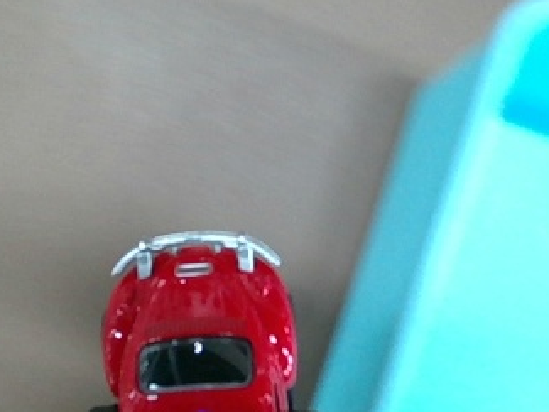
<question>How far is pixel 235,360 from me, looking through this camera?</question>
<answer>That's 13.4 centimetres.</answer>
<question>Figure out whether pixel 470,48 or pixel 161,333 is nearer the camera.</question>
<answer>Pixel 161,333 is closer to the camera.</answer>
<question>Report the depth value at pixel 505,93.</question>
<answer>Approximately 28.2 centimetres.</answer>
